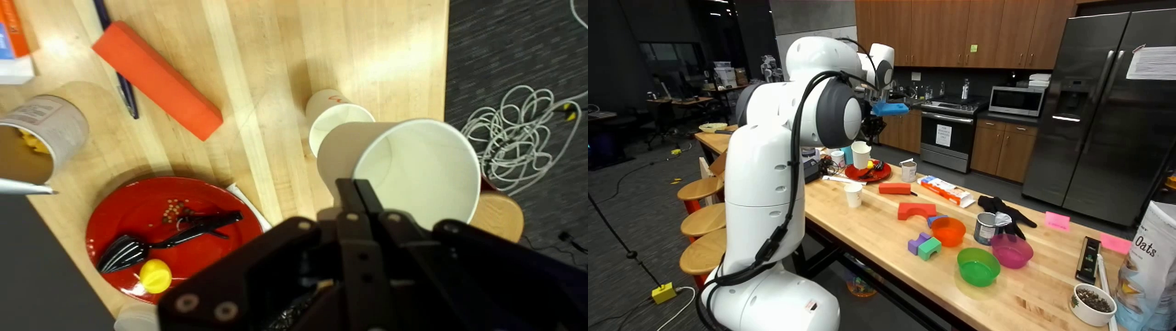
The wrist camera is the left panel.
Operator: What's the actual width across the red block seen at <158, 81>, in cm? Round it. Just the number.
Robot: 4
